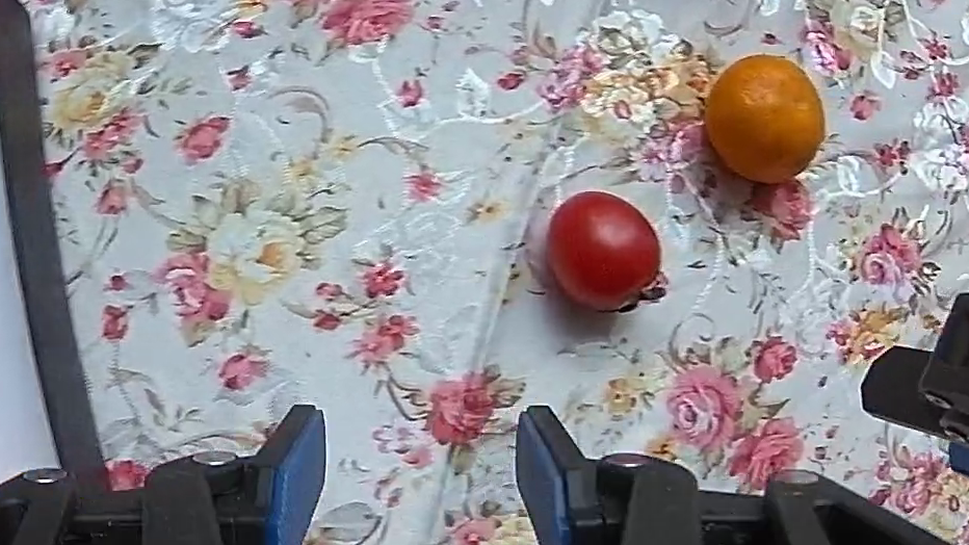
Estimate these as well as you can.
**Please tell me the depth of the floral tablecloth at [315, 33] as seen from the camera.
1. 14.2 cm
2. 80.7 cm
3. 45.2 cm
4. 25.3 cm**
4. 25.3 cm

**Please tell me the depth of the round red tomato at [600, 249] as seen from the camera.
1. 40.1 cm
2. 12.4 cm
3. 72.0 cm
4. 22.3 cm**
4. 22.3 cm

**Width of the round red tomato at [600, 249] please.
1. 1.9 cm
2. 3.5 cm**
2. 3.5 cm

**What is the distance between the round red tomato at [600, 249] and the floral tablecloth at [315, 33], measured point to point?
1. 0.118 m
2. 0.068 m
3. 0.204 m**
1. 0.118 m

